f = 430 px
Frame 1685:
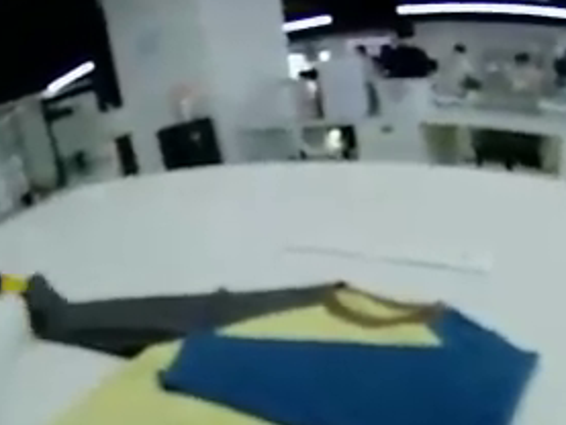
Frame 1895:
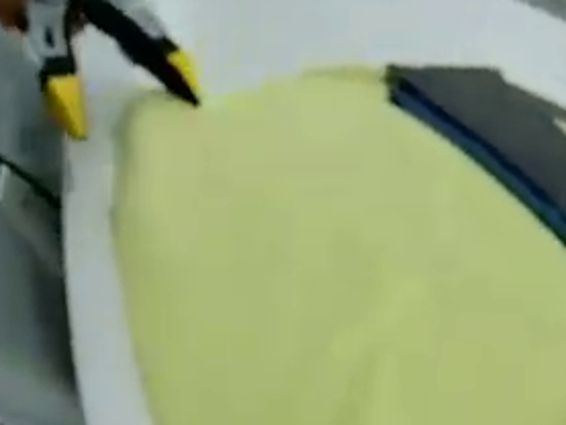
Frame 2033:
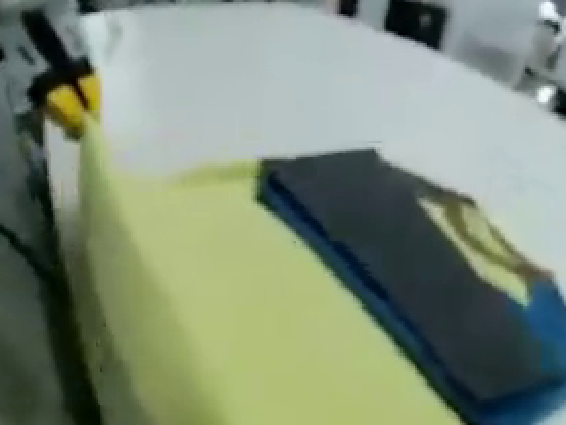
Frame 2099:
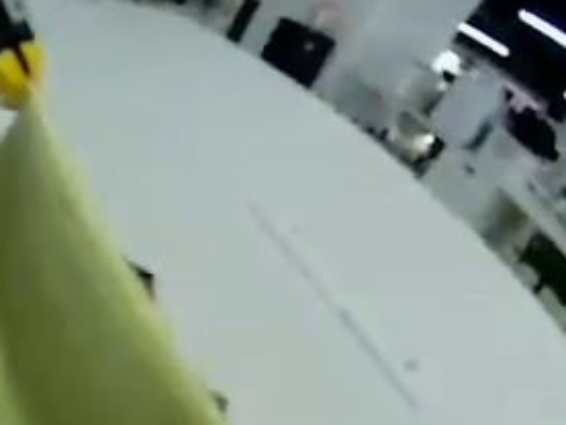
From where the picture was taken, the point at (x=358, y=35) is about 256.8 centimetres away.
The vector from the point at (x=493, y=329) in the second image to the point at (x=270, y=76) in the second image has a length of 30.1 centimetres.
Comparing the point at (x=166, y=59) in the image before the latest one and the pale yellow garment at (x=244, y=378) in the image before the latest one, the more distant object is the point at (x=166, y=59) in the image before the latest one.
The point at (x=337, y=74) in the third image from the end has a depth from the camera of 38.9 centimetres.
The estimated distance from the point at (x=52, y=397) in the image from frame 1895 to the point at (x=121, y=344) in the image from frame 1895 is 3.9 centimetres.
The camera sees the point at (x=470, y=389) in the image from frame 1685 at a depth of 28.8 centimetres.
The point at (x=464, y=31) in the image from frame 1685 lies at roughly 581.4 centimetres from the camera.
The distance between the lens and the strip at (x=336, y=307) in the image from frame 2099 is 41.4 centimetres.
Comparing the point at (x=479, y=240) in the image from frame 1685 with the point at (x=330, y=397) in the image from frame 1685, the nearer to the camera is the point at (x=330, y=397) in the image from frame 1685.
